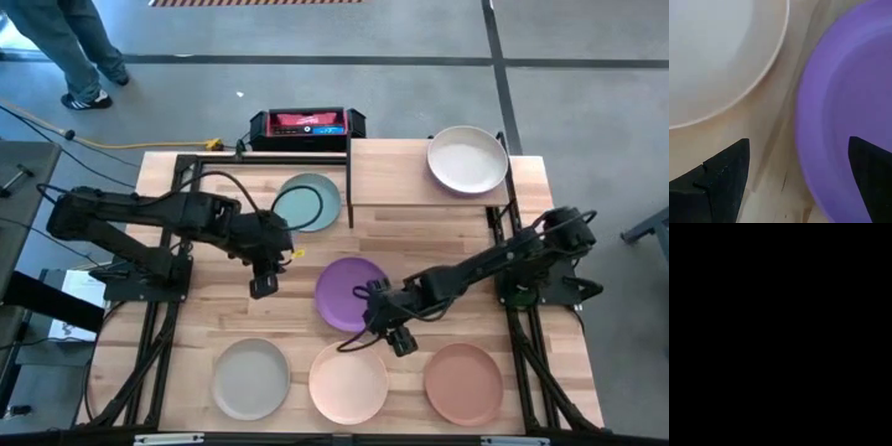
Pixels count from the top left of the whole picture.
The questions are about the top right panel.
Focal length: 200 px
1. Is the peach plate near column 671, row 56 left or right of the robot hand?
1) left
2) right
1
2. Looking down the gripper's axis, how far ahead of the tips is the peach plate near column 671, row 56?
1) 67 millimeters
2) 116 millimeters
1
